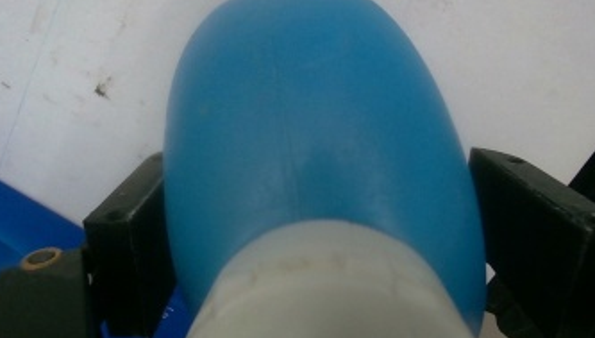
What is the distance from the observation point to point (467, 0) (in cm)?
19.6

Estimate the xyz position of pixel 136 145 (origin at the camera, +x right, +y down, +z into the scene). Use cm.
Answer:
(-9.5, -1.4, 22.7)

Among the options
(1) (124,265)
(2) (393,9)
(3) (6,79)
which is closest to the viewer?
(1) (124,265)

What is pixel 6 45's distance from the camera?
215 mm

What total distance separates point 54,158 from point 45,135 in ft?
0.05

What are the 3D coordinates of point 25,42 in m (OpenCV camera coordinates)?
(-0.154, -0.072, 0.214)

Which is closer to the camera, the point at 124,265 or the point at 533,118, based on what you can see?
the point at 124,265

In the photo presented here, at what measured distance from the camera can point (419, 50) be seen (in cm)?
20.4

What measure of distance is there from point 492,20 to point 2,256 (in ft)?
0.91

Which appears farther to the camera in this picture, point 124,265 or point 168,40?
point 168,40

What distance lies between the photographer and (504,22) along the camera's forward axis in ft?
0.65

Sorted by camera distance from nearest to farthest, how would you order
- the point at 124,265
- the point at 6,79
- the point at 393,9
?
the point at 124,265 < the point at 393,9 < the point at 6,79

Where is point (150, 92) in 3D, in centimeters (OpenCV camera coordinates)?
(-8.3, -4.4, 21.8)

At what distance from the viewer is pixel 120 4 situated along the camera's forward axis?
20.6cm

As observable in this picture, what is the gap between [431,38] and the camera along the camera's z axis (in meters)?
0.20

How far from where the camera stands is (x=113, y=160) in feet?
0.76

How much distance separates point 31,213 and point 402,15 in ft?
0.79

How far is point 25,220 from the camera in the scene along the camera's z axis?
0.727 feet

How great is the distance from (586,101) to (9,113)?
0.33m

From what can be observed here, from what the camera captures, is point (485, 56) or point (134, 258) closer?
point (134, 258)

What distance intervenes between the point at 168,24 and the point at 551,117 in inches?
8.42

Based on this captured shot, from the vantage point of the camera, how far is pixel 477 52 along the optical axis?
20.3 centimetres

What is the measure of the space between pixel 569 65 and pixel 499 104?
0.04 m
